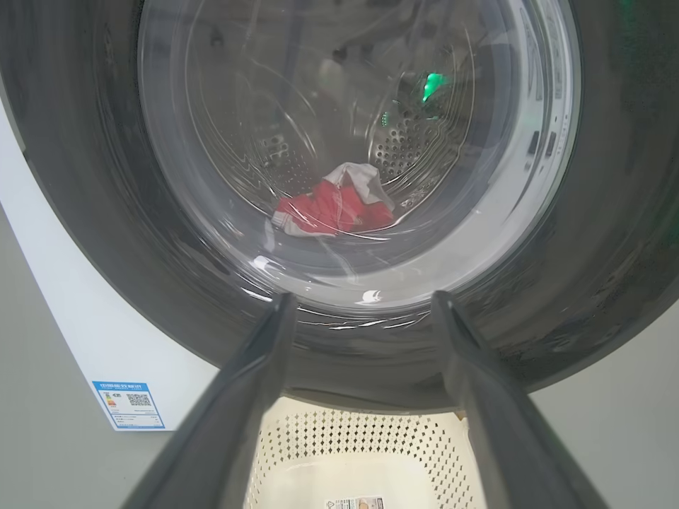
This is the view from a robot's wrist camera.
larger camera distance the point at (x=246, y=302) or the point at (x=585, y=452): the point at (x=585, y=452)
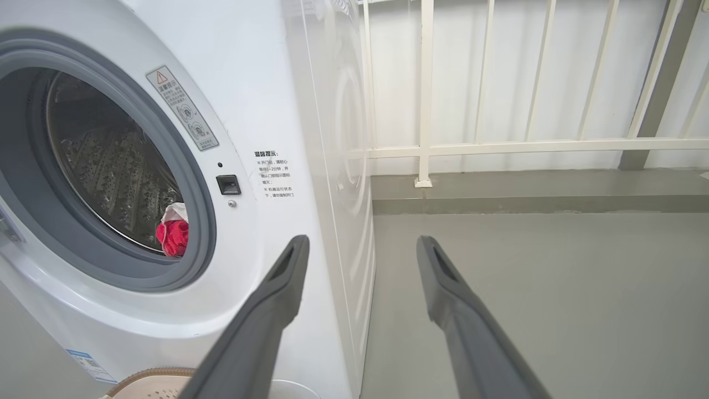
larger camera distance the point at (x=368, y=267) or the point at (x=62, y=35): the point at (x=368, y=267)
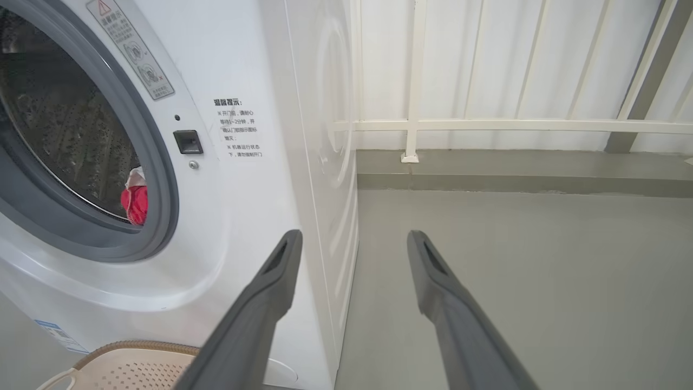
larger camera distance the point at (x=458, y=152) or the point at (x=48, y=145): the point at (x=458, y=152)
